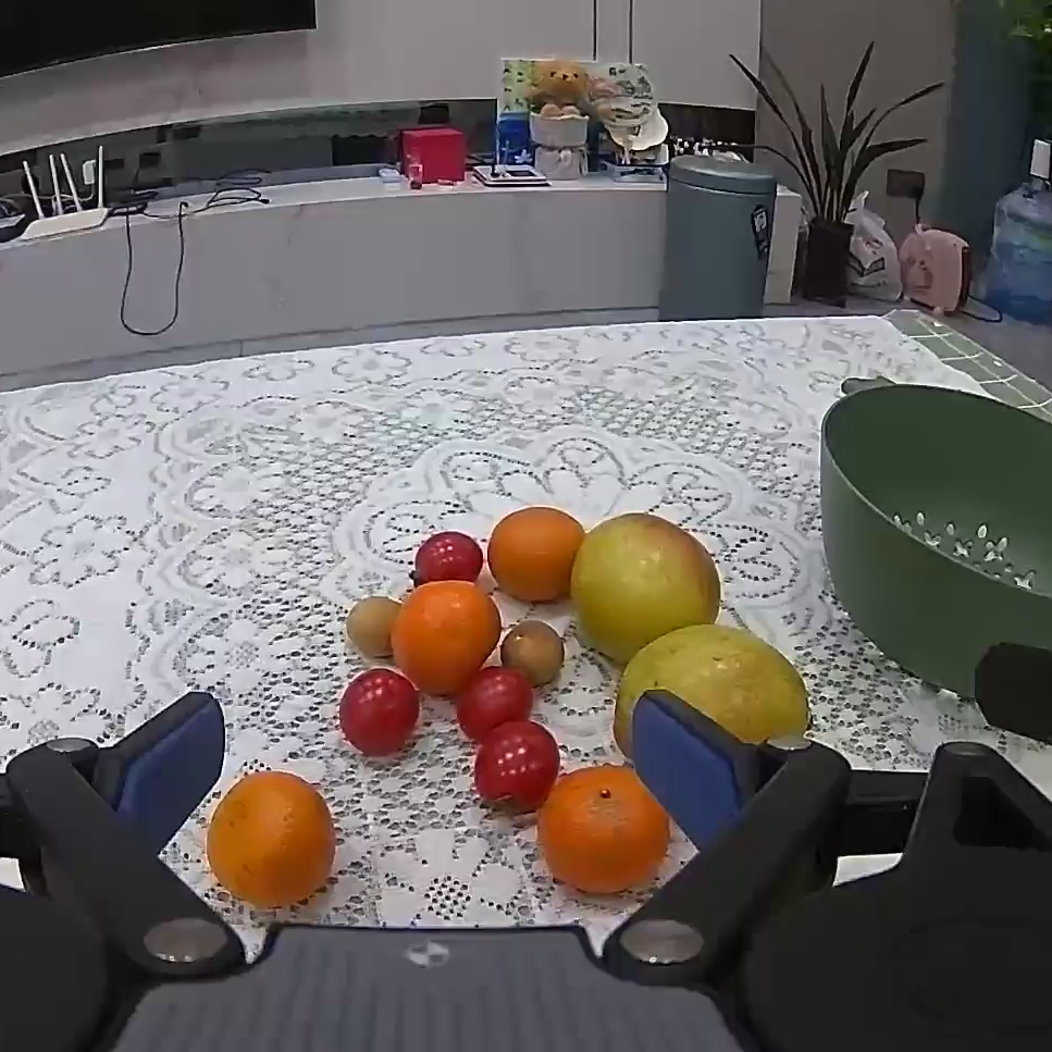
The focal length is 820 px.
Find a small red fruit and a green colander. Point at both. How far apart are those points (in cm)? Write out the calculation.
Small red fruit: pixel (497, 695), depth ≈ 30.4 cm
Green colander: pixel (975, 523), depth ≈ 40.1 cm
Gap across the image ≈ 30.3 cm
Depth gap = 40.1 - 30.4 = 9.7 cm
Distance = √(gap across the image² + depth gap²) = √(30.3² + 9.7²) = 31.8 cm
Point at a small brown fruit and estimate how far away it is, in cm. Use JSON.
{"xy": [533, 651], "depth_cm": 32.8}
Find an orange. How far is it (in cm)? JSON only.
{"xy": [268, 842], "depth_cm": 23.7}
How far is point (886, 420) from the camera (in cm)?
39.4
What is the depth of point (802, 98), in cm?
191.3
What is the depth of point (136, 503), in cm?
47.0
